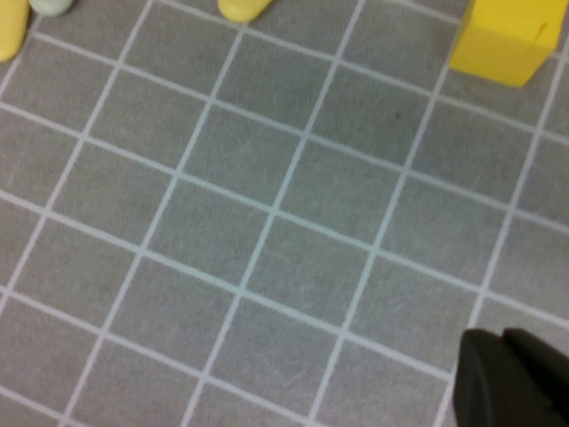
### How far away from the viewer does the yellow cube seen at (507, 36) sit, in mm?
211 mm from the camera.

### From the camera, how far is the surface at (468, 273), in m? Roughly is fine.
Its depth is about 0.23 m.

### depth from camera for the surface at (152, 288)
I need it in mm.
It's roughly 233 mm from the lens.

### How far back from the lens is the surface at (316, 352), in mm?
I'd say 225 mm.

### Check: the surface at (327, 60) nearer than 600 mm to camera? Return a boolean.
true

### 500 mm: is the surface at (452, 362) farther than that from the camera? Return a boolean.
false

